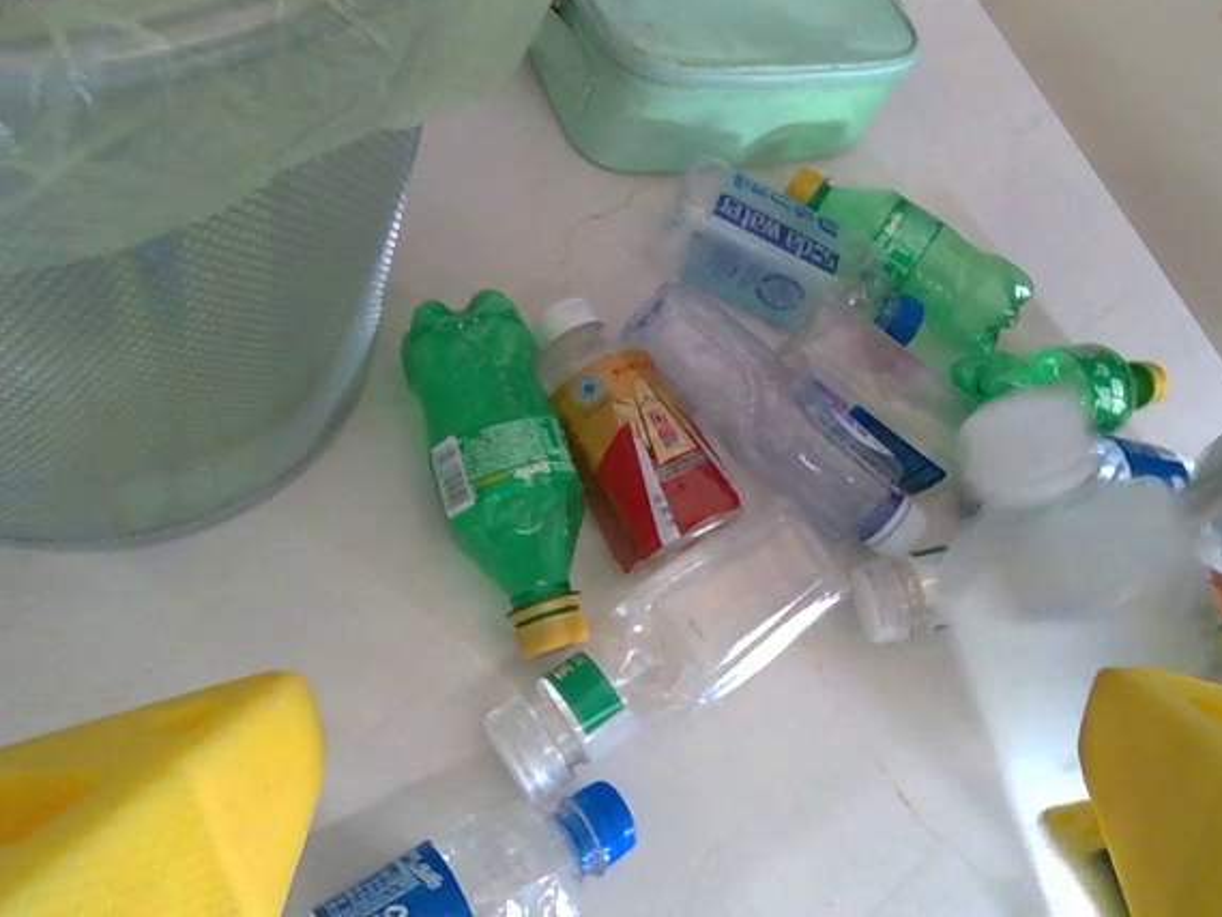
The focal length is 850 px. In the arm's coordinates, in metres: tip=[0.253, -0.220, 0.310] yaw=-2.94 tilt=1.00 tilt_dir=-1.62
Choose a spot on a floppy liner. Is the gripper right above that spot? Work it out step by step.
Floppy liner: pixel (321, 16)
Where the gripper would land: (432, 825)
Error right in the picture: about -0.061 m
Error up in the picture: about 0.102 m
Picture right, in the arm's axes = (cos(yaw), sin(yaw)) = (cos(-2.94), sin(-2.94)) = (-0.980, -0.200)
Picture up, in the arm's axes = (-sin(yaw), cos(yaw)) = (0.200, -0.980)
Move = error right * picture right + error up * picture up = -0.061 * (-0.980, -0.200) + 0.102 * (0.200, -0.980) = (0.080, -0.088) m
Target = tip + move = (0.253, -0.220) + (0.080, -0.088) = (0.333, -0.308) m
Distance to move = sqrt(0.080^2 + (-0.088)^2) = 0.119 m
Lined up (within 0.02 m)? 0.119 >= 0.02, so no
